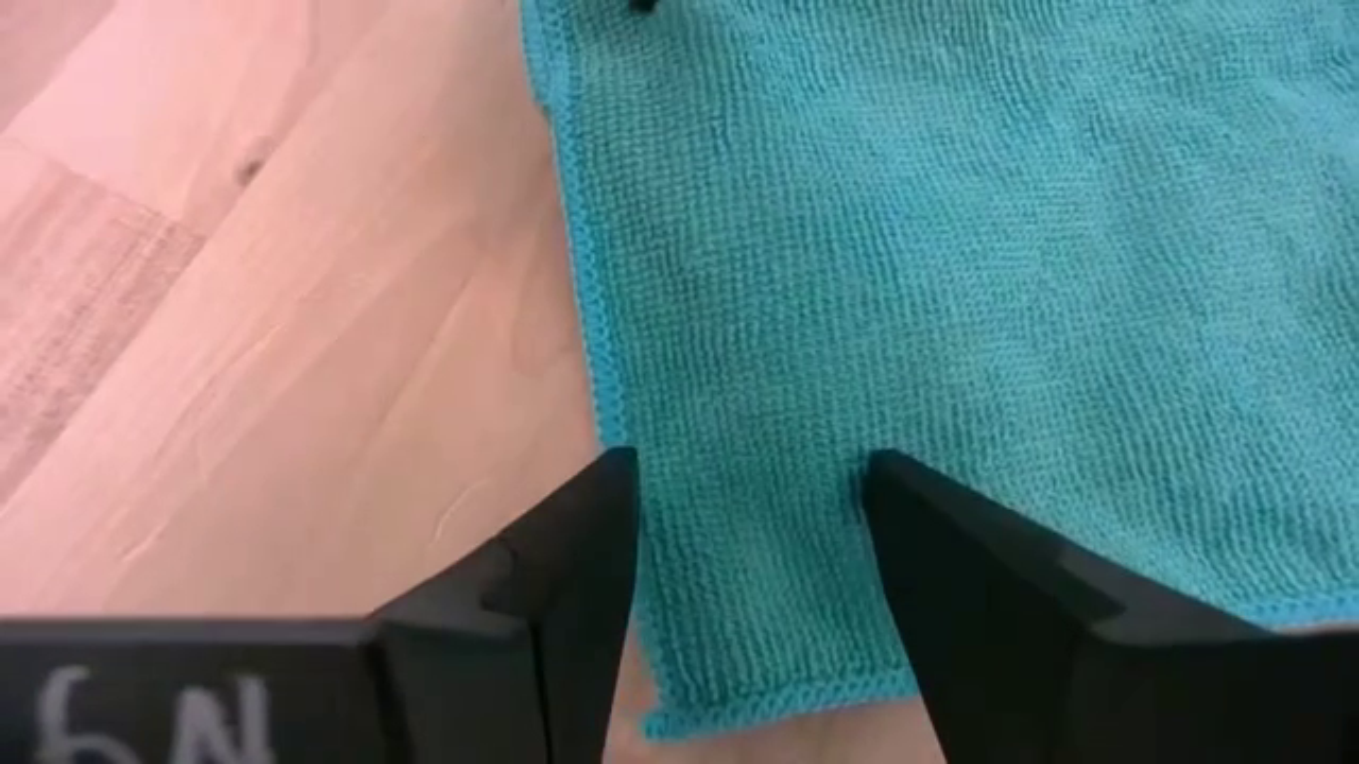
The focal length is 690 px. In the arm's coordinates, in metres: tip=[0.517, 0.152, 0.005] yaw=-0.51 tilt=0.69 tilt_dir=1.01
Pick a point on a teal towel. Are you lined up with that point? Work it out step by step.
Teal towel: at (965, 221)
Going straight down, the gripper lands at: (743, 503)
Gap right in the image ≈ 0.042 m
Gap up in the image ≈ 0.051 m
Image right, in the arm's axes = (cos(yaw), sin(yaw)) = (cos(-0.51), sin(-0.51)) = (0.873, -0.488)
Image up, in the arm's axes = (-sin(yaw), cos(yaw)) = (0.488, 0.873)
Move = gap right * image right + gap up * image up = 0.042 * (0.873, -0.488) + 0.051 * (0.488, 0.873) = (0.062, 0.024) m
Goal = tip + move = (0.517, 0.152) + (0.062, 0.024) = (0.579, 0.176) m
Distance to move = sqrt(0.062^2 + 0.024^2) = 0.066 m
Lined up (within 0.02 m)? 0.066 >= 0.02, so no
